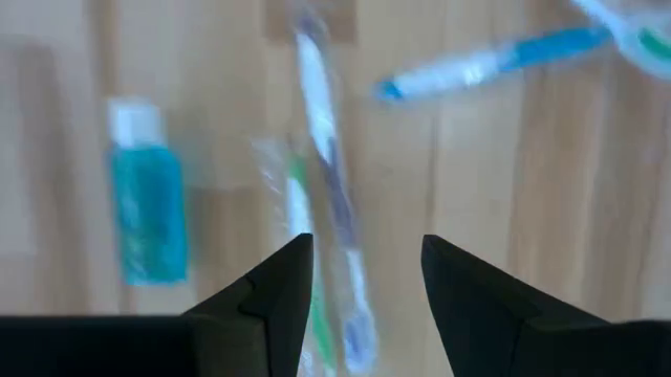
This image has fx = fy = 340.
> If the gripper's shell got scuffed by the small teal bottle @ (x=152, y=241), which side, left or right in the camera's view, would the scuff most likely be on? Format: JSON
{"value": "left"}
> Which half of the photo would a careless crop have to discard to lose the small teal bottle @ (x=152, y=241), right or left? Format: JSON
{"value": "left"}
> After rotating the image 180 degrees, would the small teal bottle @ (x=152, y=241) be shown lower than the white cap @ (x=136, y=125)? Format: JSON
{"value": "no"}
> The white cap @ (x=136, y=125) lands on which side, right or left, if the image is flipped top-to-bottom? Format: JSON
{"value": "left"}
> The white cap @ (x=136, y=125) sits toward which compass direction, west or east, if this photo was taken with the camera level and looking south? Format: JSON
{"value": "east"}
